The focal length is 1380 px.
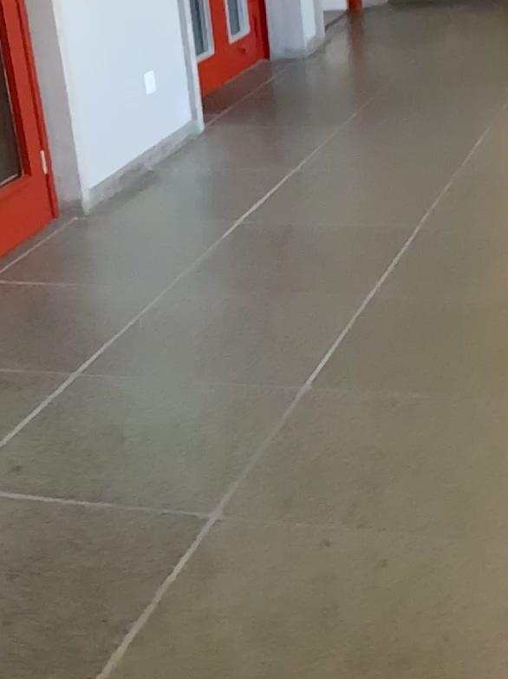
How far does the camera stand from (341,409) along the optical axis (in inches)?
138

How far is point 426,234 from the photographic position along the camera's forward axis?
472 cm

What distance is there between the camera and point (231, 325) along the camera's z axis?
4.12 meters

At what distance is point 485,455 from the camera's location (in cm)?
320

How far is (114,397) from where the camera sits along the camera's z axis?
375 cm
